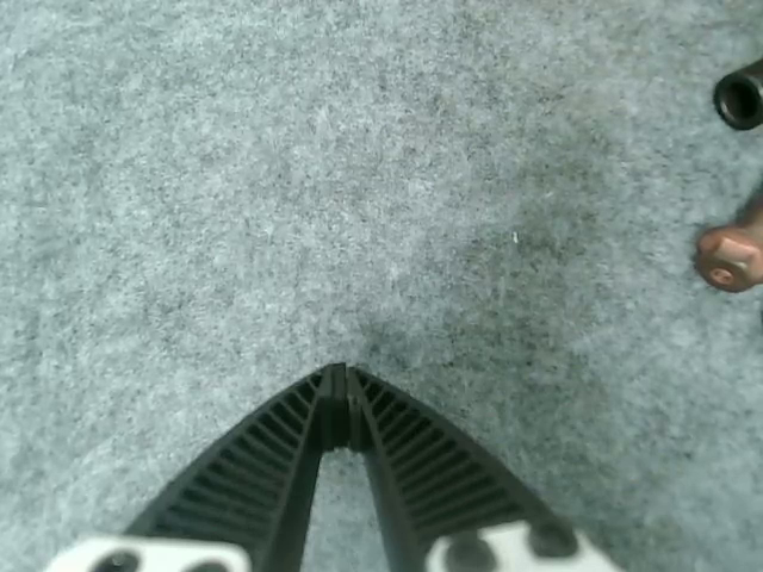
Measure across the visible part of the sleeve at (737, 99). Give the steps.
True span ≈ 1.7 cm
Endpoints: (737, 70), (737, 129)
Span in pixels = 129 - 70 = 59 px
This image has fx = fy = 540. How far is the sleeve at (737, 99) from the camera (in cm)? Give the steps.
Depth = focal length * true span / span in pixels = 540 * 1.7 / 59 = 15.6 cm
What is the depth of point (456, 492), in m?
0.084
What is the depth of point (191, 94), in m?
0.182
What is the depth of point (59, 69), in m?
0.187
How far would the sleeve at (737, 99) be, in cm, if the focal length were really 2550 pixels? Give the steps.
Depth = focal length * true span / span in pixels = 2550 * 1.7 / 59 = 73.5 cm
